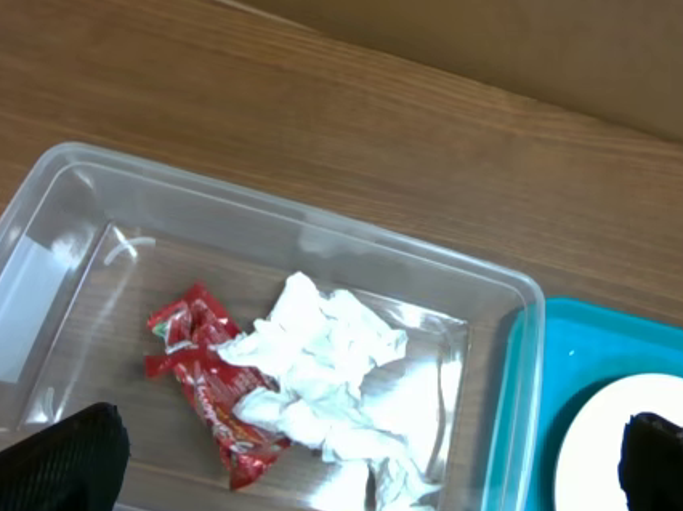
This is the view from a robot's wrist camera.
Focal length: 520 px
Question: I'm aiming for the teal tray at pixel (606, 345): left or right from here?
Answer: Right

Question: what's the forward distance to the red wrapper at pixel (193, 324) from the fingertips along the gripper's axis
Answer: 22.4 centimeters

Question: The red wrapper on the left side of the tool?
Answer: Yes

Question: What distance along the pointing axis separates the jaws from the teal tray?
Answer: 28.4 centimeters

